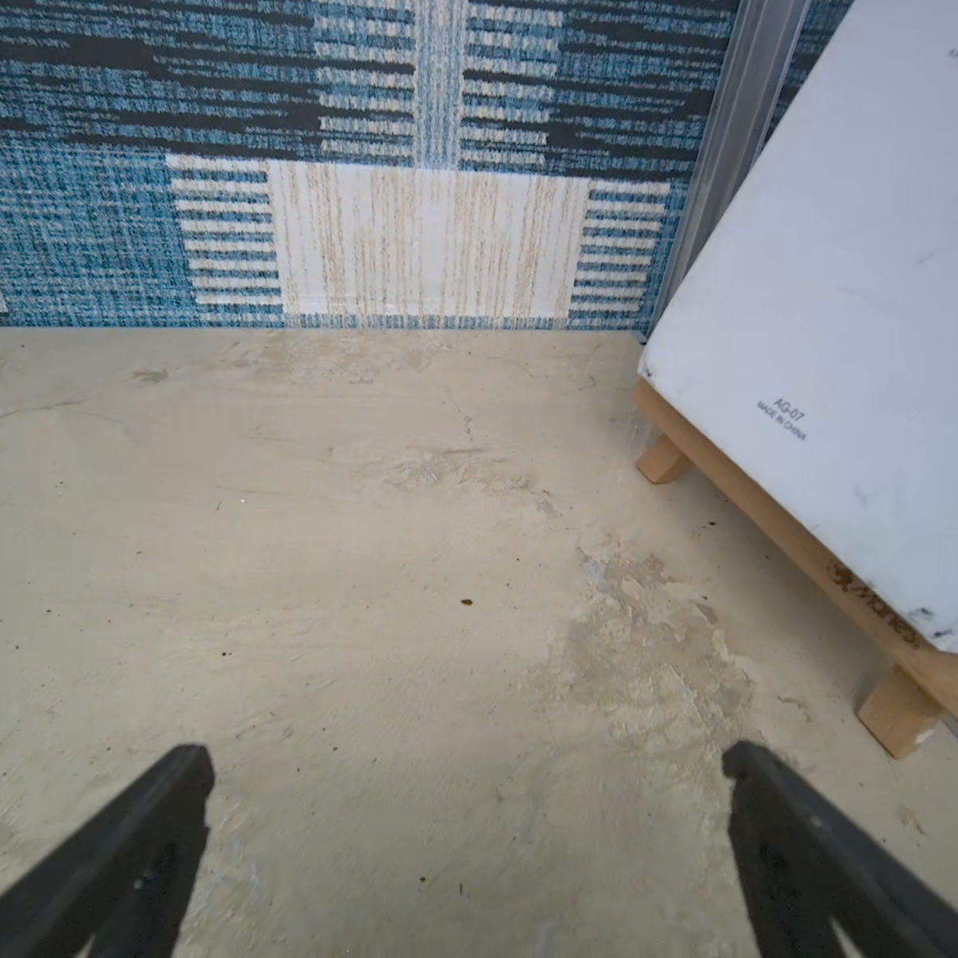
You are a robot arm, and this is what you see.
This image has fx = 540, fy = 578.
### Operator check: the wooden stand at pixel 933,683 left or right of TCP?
right

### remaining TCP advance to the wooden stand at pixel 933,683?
7.3 centimeters

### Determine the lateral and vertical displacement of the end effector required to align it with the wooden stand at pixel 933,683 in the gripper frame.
15.6 centimeters right, 5.3 centimeters down

